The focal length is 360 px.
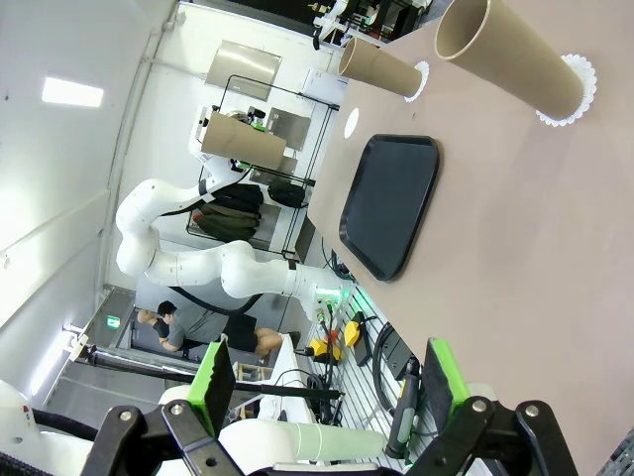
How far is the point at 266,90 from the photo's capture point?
3.956 m

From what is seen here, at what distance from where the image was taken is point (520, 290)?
1.119 ft

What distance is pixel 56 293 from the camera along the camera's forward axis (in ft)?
9.076

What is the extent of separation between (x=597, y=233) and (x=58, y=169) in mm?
3225

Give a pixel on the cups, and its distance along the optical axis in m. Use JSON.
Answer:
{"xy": [515, 55], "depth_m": 0.252}

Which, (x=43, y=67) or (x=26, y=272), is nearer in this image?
(x=43, y=67)

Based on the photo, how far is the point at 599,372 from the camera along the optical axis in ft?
0.738

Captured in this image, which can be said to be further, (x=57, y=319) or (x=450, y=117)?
(x=57, y=319)

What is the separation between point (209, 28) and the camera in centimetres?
360.1

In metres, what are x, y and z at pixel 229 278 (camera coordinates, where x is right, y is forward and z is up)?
(-0.259, 1.028, -0.087)

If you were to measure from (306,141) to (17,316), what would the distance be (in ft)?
11.809

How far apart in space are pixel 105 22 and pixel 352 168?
2.821m

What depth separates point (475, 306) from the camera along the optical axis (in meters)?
0.404

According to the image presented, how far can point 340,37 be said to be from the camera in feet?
10.640

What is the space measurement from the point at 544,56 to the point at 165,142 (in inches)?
168.66

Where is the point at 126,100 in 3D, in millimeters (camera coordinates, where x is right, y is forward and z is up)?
(-2111, 3343, 1627)

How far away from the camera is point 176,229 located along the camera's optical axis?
4220mm

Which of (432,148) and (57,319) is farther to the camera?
(57,319)
